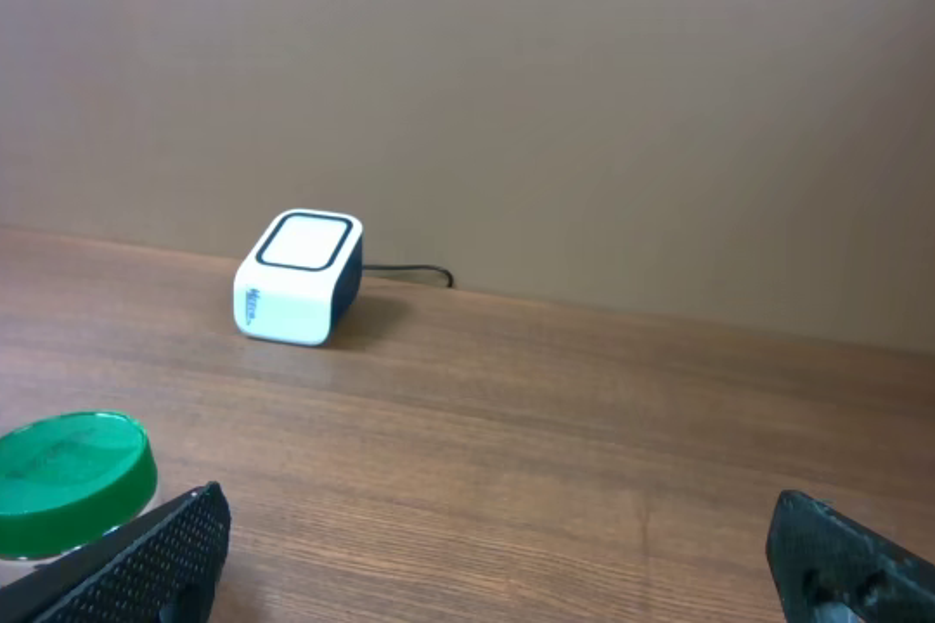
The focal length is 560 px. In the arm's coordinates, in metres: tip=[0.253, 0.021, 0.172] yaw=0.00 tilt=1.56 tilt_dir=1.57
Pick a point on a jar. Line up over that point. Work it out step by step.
Jar: pixel (59, 481)
Spot straight below the gripper: below the image
Error right in the image ≈ -0.167 m
Error up in the image ≈ 0.099 m
Image right, in the arm's axes = (cos(yaw), sin(yaw)) = (cos(0.00), sin(0.00)) = (1.000, 0.000)
Image up, in the arm's axes = (-sin(yaw), cos(yaw)) = (0.000, 1.000)
Move = error right * image right + error up * image up = -0.167 * (1.000, 0.000) + 0.099 * (0.000, 1.000) = (-0.167, 0.099) m
Target = tip + move = (0.253, 0.021) + (-0.167, 0.099) = (0.086, 0.120) m
Length of the move = sqrt((-0.167)^2 + 0.099^2) = 0.194 m
Lined up before the move (within 0.02 m)? 0.194 >= 0.02, so no
